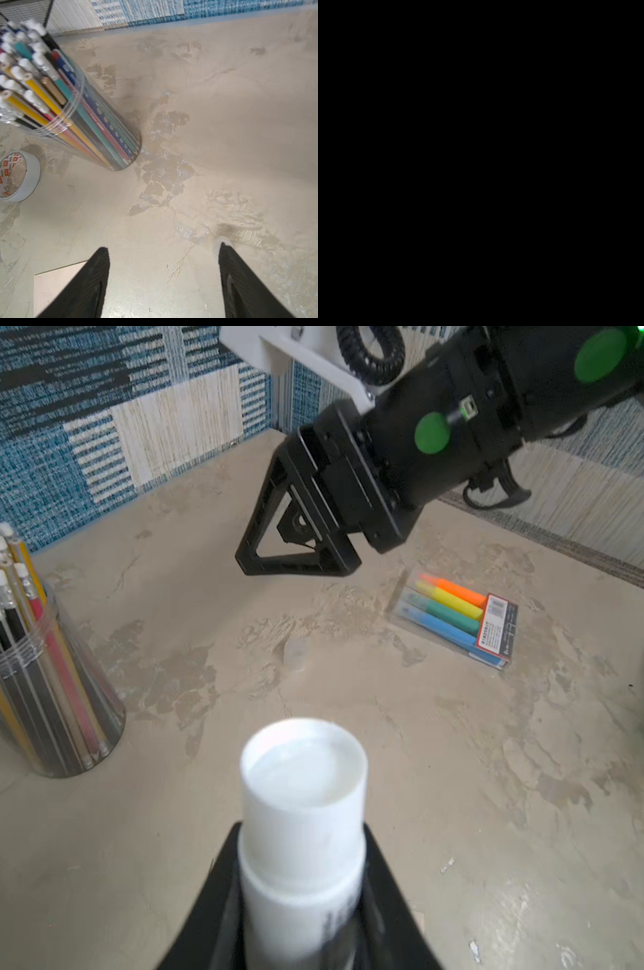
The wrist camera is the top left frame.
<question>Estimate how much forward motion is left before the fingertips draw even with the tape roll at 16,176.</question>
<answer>About 244 mm</answer>
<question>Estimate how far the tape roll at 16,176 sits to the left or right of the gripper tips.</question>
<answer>292 mm left</answer>
